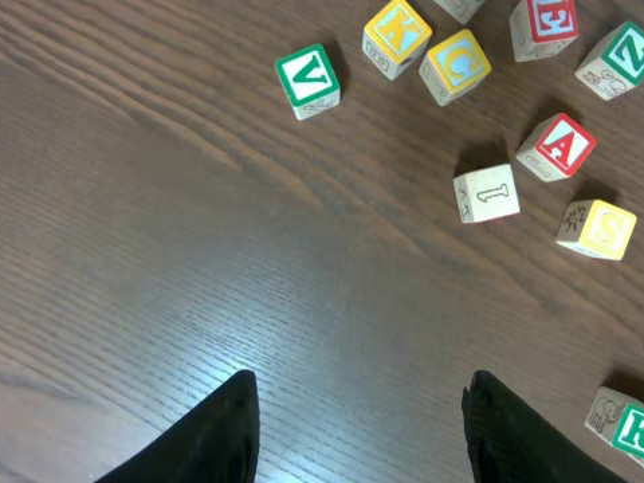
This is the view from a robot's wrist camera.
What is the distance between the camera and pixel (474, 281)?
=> 28.5 centimetres
